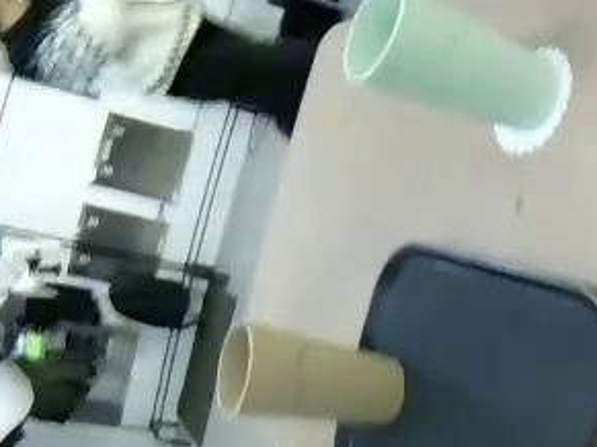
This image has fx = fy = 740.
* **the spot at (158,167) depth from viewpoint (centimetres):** 434.6
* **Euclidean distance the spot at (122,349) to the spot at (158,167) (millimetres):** 1099
